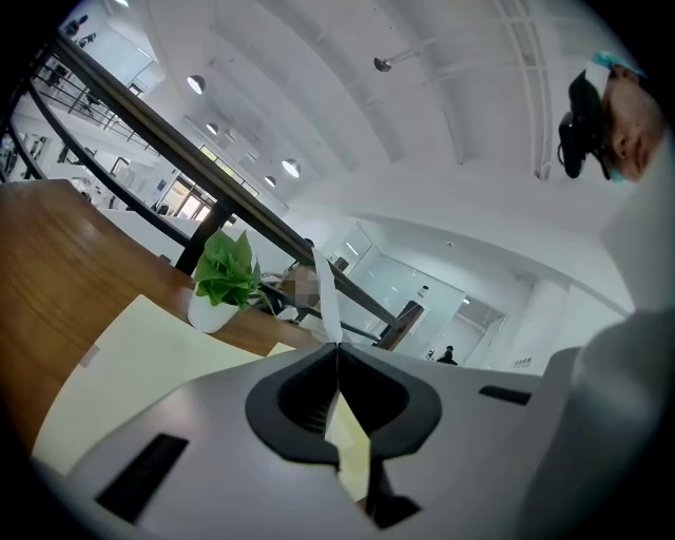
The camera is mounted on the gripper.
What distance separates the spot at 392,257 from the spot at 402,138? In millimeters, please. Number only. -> 2712
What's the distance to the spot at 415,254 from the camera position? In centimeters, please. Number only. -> 364.4
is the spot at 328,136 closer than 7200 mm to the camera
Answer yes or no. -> Yes.
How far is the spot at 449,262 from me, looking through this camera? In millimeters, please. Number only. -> 3066
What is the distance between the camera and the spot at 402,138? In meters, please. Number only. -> 2.409
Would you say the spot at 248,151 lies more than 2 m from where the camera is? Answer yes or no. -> Yes.
